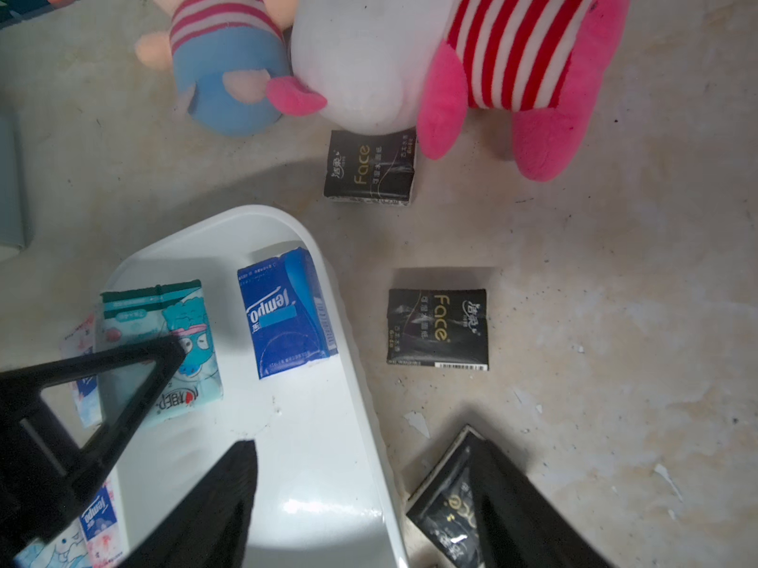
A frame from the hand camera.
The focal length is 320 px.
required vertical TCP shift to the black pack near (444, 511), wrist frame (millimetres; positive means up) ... -110
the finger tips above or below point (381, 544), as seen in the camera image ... above
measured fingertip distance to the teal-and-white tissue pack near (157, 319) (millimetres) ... 143
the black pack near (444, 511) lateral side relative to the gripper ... right
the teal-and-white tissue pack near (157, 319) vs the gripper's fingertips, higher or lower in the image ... higher
